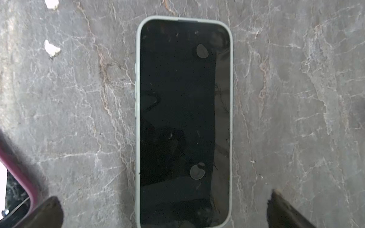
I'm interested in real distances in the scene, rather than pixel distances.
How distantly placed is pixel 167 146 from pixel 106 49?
8.1cm

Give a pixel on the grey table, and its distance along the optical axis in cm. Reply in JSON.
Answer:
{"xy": [306, 10], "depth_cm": 19.4}

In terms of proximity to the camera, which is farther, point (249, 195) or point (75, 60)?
point (249, 195)

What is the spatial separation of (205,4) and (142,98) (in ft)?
0.293

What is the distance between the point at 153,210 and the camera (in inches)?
6.19

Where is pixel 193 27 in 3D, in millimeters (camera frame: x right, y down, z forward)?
(8, -62, 152)

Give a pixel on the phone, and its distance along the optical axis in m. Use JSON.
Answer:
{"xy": [185, 125], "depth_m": 0.159}

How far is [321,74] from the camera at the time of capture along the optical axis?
0.205 meters

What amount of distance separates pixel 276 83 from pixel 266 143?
0.165ft

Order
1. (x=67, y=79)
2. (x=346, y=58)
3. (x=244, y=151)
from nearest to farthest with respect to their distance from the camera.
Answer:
(x=67, y=79), (x=244, y=151), (x=346, y=58)

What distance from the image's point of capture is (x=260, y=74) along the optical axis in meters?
0.185

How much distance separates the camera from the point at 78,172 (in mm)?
145

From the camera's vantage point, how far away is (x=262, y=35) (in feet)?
0.598

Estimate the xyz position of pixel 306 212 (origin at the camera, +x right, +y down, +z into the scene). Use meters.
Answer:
(0.112, 0.083, 0.212)

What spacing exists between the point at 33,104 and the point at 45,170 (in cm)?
4.3

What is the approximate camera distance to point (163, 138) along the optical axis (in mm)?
155

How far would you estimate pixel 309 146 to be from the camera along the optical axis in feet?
0.679

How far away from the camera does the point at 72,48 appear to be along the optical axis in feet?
0.444

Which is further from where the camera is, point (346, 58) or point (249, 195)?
point (346, 58)
